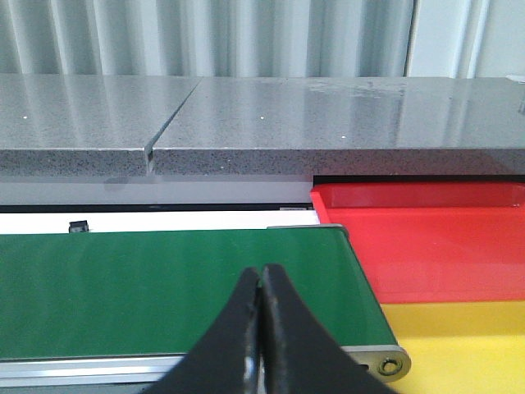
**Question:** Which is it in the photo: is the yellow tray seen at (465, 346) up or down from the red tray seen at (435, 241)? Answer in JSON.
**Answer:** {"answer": "down"}

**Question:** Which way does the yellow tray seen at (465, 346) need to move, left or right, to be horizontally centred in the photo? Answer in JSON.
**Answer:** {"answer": "left"}

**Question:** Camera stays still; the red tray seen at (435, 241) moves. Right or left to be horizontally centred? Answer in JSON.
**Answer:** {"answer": "left"}

